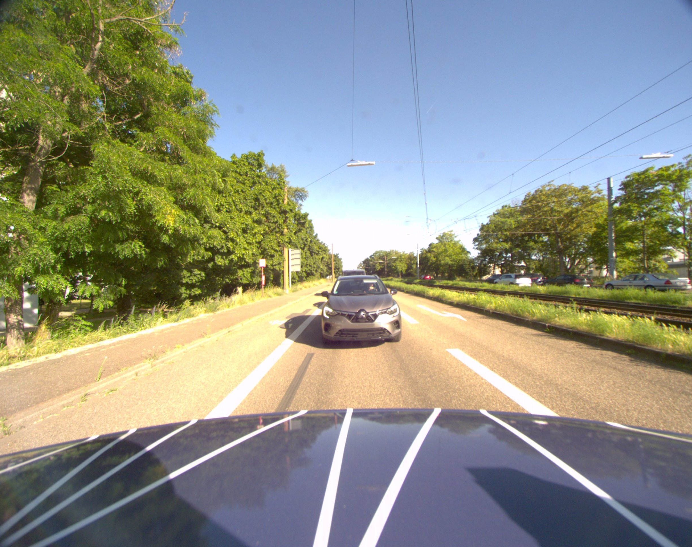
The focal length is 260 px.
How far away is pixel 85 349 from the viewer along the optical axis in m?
6.44

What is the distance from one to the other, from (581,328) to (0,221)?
12698 mm

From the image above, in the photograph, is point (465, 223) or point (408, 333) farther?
point (465, 223)

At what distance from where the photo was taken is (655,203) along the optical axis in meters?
22.2

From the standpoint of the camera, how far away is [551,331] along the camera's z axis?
20.8ft

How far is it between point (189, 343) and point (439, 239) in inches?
2739

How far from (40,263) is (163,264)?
3.18m

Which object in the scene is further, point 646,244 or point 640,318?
point 646,244

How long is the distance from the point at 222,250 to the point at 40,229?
5532 millimetres

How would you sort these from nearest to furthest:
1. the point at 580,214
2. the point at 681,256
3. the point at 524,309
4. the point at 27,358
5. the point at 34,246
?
1. the point at 27,358
2. the point at 34,246
3. the point at 524,309
4. the point at 681,256
5. the point at 580,214

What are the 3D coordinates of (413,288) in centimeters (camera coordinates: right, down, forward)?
(567, 124, 2141)

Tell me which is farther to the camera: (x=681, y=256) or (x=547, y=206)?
(x=547, y=206)

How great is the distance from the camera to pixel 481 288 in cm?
2530

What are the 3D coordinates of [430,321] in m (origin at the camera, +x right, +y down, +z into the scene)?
(3.04, 1.71, 9.16)

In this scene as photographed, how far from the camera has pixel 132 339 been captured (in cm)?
762

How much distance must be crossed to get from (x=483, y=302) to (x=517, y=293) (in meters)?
11.7

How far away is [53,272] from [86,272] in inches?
68.3

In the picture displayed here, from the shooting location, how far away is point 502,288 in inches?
872

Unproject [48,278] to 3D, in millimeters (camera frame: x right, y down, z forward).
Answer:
(-7059, 133, 6309)

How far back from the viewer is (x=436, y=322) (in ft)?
29.2

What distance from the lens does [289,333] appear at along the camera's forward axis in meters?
8.03

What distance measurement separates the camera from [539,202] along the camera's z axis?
34.3 meters

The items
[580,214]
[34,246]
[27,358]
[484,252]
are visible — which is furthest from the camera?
[484,252]
